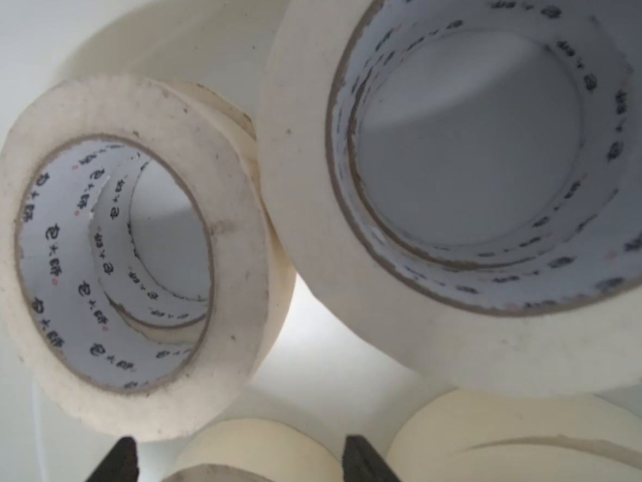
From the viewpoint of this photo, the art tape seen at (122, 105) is 10.1 centimeters away.
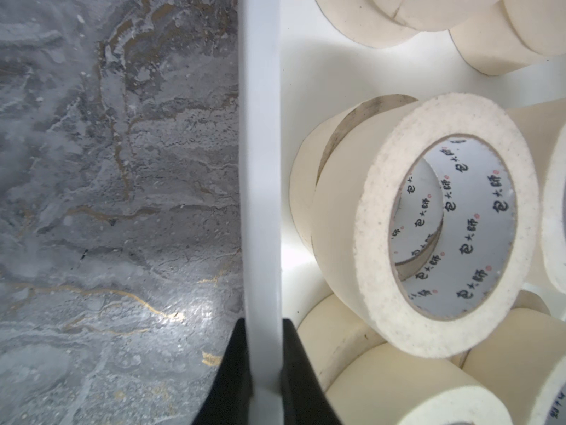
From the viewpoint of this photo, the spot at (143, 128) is 12.7 centimeters away.
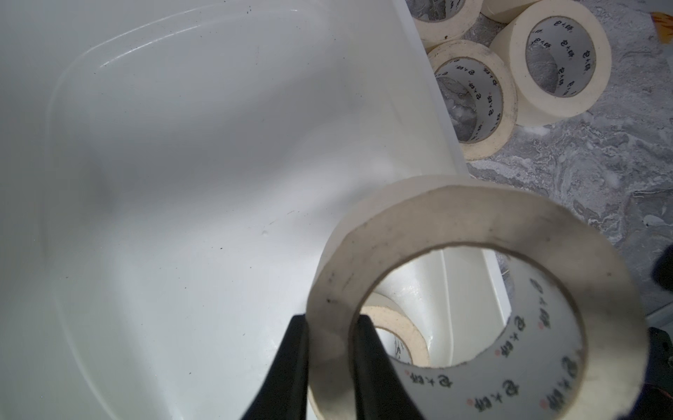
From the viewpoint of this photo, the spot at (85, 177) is 22.3 centimeters away.
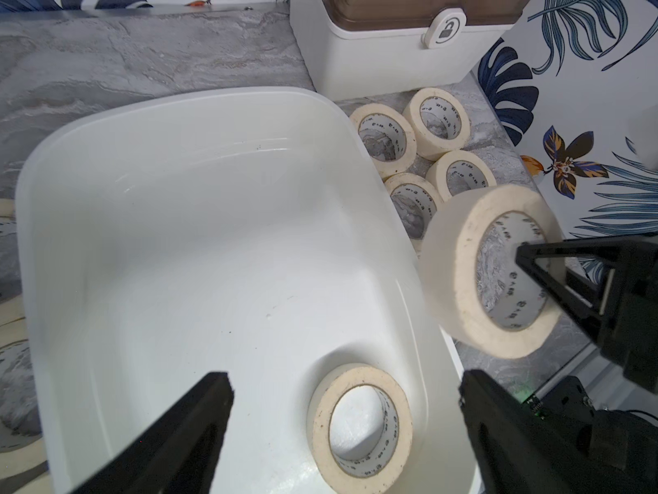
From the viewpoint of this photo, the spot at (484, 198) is 19.7 centimeters away.
